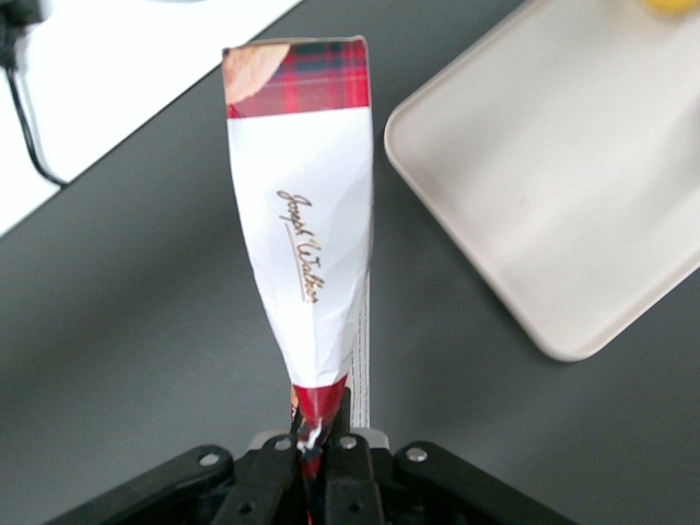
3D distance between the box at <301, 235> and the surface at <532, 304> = 30.4 centimetres.
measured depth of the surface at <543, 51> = 37.0 centimetres.
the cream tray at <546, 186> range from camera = 36.7 centimetres.
